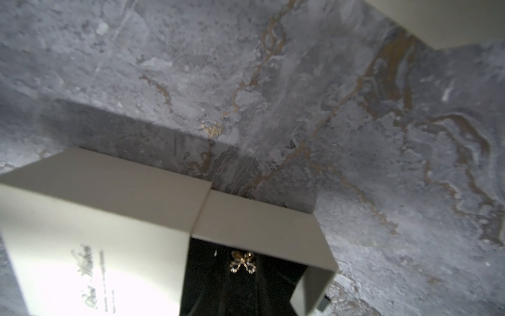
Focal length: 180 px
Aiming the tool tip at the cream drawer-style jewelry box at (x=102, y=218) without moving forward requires 0.054 metres left and 0.038 metres up.
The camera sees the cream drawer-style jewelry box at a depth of 0.067 metres.
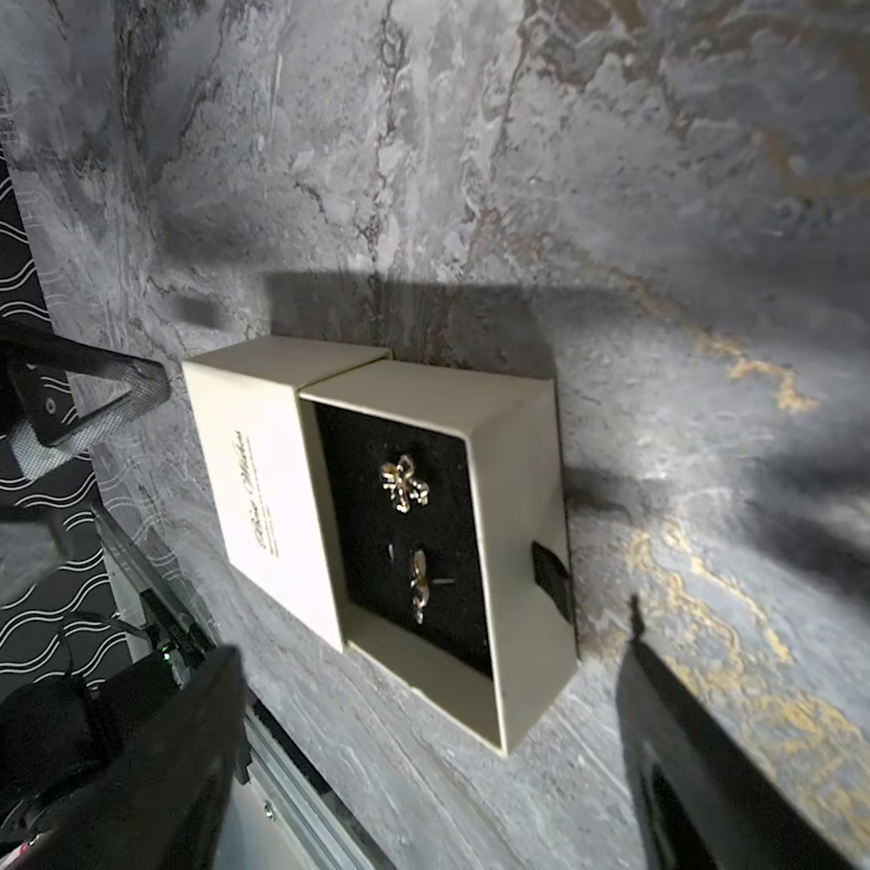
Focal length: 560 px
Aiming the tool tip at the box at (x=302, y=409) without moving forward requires 0.038 metres left and 0.008 metres up.
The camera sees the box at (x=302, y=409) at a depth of 0.152 metres.
